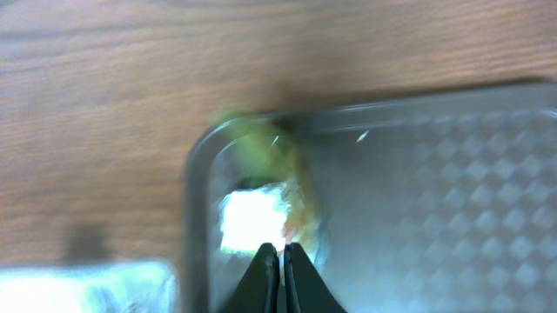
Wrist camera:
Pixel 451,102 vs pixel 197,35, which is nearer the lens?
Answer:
pixel 451,102
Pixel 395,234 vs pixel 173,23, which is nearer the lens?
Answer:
pixel 395,234
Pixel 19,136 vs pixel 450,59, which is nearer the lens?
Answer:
pixel 450,59
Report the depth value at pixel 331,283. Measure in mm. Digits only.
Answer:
196
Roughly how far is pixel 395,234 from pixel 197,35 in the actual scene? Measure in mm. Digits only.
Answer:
228
